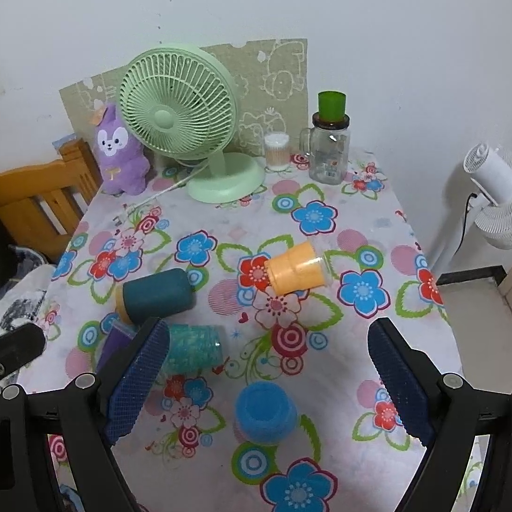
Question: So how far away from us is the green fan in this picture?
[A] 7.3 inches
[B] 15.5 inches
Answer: [B] 15.5 inches

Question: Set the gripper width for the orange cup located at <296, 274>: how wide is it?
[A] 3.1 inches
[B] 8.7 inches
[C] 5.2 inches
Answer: [A] 3.1 inches

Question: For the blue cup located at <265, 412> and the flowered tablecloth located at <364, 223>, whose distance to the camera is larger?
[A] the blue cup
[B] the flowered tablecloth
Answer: [B] the flowered tablecloth

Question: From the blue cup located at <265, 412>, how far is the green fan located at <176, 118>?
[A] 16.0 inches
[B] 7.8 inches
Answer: [A] 16.0 inches

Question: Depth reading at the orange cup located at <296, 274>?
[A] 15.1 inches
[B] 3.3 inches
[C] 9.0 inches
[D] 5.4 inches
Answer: [A] 15.1 inches

